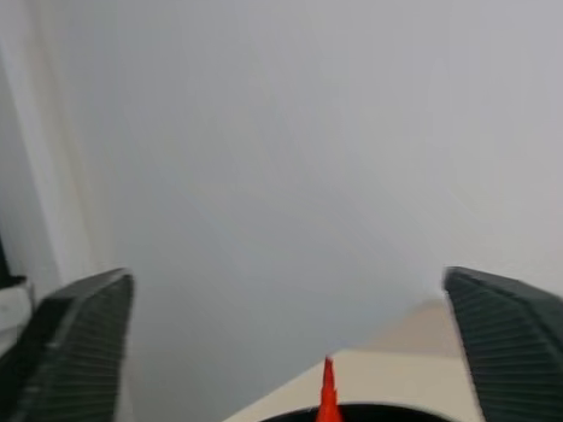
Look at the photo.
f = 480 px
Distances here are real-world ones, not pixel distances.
Please determine how far apart point x=339, y=142 and point x=511, y=322 are. Answer: 27.3 inches
Am I right that point x=267, y=115 is closer to the camera than point x=511, y=322, or not? Answer: no
Is point x=339, y=142 in front of point x=488, y=349, as seen from the camera? Answer: no
Is it more than 65 inches from the camera to point x=293, y=142? Answer: no
